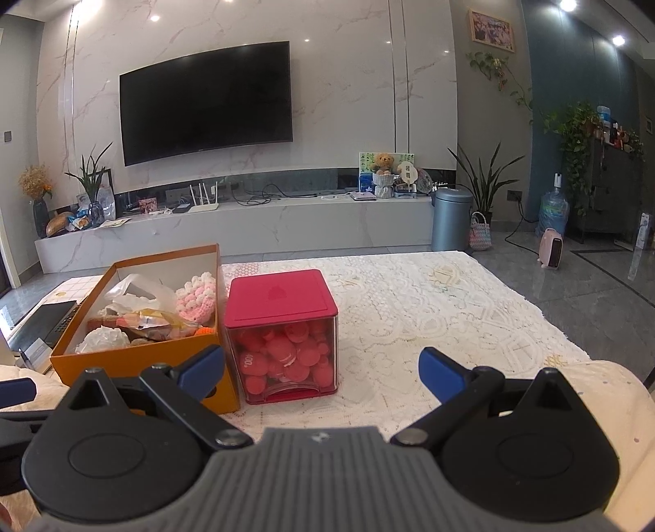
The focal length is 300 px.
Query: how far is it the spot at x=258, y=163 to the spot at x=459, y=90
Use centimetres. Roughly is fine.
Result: 151 centimetres
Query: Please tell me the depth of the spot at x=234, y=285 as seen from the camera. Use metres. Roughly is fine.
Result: 0.36 metres
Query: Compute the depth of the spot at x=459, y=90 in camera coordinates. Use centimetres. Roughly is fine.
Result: 172 centimetres
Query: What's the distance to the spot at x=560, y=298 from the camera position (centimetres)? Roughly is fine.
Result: 123 centimetres
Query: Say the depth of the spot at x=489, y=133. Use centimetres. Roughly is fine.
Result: 186 centimetres
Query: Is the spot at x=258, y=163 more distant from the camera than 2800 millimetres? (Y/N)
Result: N
